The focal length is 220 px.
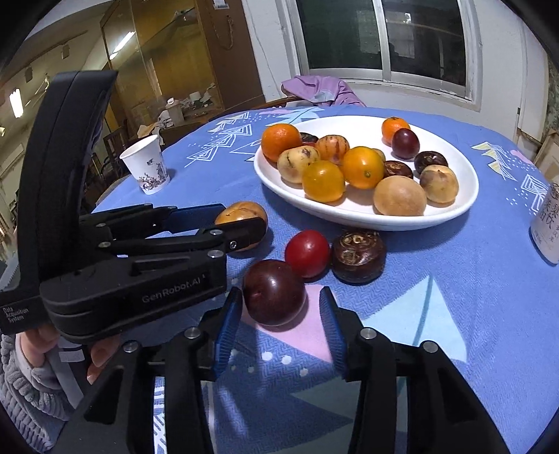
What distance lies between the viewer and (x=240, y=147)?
0.368m

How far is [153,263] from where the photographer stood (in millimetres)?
78

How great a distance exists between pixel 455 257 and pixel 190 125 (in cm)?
126.1

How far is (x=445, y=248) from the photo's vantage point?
14.3 centimetres

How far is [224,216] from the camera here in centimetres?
16.2

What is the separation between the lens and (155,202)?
289 mm

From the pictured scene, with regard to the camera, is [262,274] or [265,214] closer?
[262,274]

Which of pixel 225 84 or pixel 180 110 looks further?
pixel 180 110

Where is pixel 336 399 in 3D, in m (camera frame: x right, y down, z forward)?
(0.031, 0.095, 0.089)

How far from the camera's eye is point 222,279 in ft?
0.297

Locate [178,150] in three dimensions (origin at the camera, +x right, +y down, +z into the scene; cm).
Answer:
(-23.6, -18.0, 44.6)

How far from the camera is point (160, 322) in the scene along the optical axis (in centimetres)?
14.3

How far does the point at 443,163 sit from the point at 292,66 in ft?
4.439

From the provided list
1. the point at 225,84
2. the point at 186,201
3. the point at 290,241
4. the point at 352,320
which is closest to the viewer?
the point at 352,320

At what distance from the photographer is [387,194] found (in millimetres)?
152

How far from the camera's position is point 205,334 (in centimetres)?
7.4

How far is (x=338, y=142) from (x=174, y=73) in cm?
163.1

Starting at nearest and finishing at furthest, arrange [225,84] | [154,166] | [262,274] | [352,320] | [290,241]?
[352,320]
[262,274]
[290,241]
[154,166]
[225,84]

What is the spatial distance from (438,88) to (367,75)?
45.6 cm

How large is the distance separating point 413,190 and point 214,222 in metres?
0.166

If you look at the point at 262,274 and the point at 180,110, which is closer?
the point at 262,274

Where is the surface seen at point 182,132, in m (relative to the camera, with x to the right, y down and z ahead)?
(-0.565, -0.560, 1.093)

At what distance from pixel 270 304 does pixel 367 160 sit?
0.436 ft
